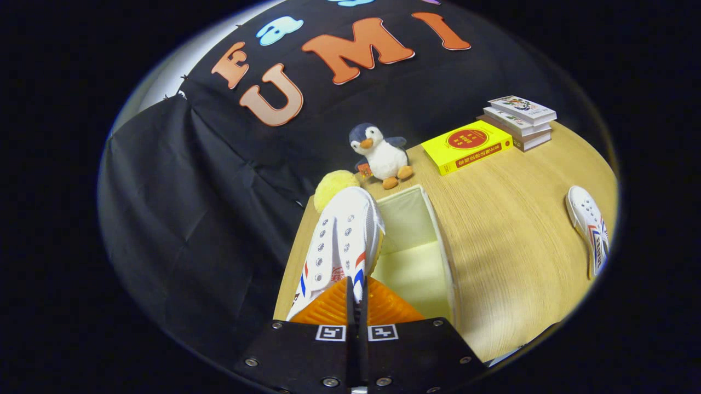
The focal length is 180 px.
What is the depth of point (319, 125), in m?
0.709
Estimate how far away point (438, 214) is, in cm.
37.1
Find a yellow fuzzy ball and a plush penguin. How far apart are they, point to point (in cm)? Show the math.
Yellow fuzzy ball: at (334, 186), depth ≈ 52.5 cm
Plush penguin: at (381, 153), depth ≈ 50.0 cm
Offset in the image plane ≈ 17.7 cm
Depth offset = 52.5 - 50.0 = 2.5 cm
Distance = sqrt(offset in the image plane^2 + depth offset^2) = sqrt(17.7^2 + 2.5^2) = 17.9 cm
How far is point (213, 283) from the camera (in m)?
0.542
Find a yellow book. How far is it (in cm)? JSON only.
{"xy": [466, 145], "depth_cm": 41.7}
